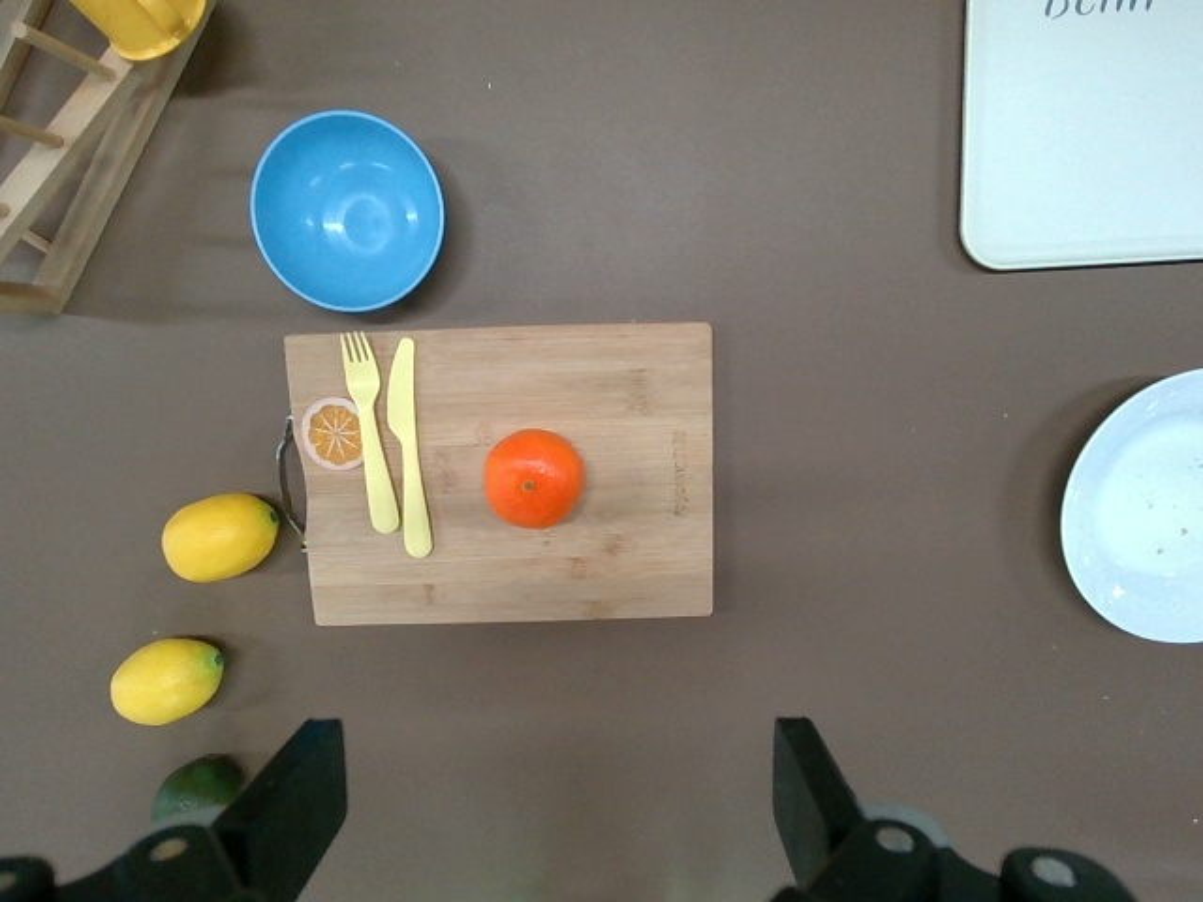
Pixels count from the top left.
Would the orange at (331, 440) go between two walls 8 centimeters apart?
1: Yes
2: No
1

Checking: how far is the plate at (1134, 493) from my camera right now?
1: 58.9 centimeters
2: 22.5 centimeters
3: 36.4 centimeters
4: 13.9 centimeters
1

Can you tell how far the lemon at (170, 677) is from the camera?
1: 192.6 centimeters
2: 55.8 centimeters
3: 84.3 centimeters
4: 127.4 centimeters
2

